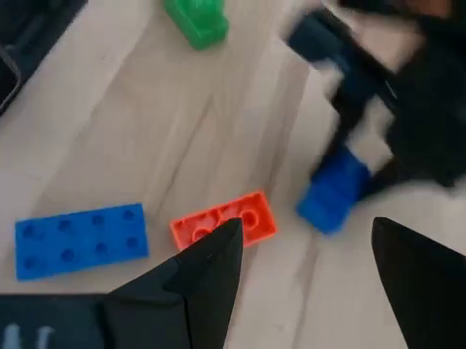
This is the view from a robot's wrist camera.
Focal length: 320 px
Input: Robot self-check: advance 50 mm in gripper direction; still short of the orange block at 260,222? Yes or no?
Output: Yes.
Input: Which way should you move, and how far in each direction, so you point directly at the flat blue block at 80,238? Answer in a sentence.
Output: Move 118 mm left and 36 mm down.
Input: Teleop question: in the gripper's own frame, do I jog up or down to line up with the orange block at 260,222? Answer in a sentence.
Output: Go down.
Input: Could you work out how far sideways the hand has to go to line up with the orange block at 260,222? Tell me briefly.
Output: 22 mm left, more or less.
